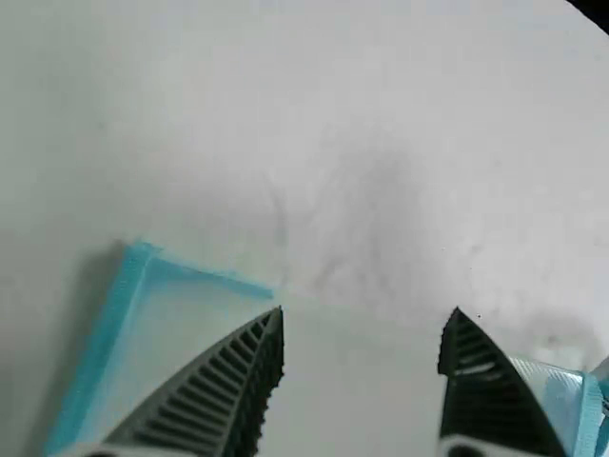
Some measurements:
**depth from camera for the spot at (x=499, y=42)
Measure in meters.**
0.287 m.

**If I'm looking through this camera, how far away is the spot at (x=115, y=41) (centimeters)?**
21.7 cm.

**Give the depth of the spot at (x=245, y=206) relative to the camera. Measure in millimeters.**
205 mm.

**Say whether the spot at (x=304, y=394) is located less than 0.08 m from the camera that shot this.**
No.

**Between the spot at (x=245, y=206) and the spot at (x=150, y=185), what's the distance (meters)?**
0.044 m.

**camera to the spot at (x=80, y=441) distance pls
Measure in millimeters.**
159 mm.

